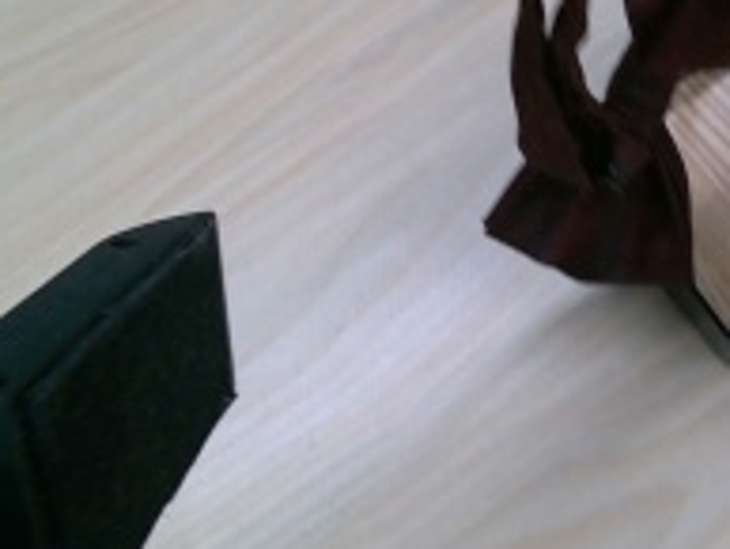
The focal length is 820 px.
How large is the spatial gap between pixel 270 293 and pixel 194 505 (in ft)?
0.236

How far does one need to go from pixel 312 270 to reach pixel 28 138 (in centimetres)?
13.0

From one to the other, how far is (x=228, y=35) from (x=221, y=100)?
0.028 metres

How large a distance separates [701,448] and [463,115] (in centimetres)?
14.0

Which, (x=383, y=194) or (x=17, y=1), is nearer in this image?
(x=383, y=194)

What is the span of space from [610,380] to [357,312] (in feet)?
0.285

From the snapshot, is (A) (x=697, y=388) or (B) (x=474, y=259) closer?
(A) (x=697, y=388)

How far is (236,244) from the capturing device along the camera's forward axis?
0.302m

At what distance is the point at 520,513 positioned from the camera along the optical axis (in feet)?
0.811

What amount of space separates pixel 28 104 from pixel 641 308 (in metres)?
0.247

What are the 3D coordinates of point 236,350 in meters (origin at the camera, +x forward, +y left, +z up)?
(0.290, 0.041, -0.025)

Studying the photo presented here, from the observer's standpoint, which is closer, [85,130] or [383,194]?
[383,194]

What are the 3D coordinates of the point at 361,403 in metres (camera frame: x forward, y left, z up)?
(0.272, 0.000, -0.041)

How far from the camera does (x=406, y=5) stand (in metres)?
0.312

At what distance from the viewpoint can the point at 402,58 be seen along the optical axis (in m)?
0.306

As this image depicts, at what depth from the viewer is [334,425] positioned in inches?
10.71

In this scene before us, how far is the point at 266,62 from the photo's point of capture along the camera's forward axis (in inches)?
12.67

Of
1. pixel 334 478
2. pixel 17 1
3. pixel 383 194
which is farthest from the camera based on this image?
pixel 17 1

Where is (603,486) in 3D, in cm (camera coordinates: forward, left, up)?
(24.2, -7.2, -6.5)

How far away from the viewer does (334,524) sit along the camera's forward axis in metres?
0.263

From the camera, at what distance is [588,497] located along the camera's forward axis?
242mm

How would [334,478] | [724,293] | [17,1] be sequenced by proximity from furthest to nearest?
[17,1] → [334,478] → [724,293]

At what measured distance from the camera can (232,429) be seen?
28.2cm
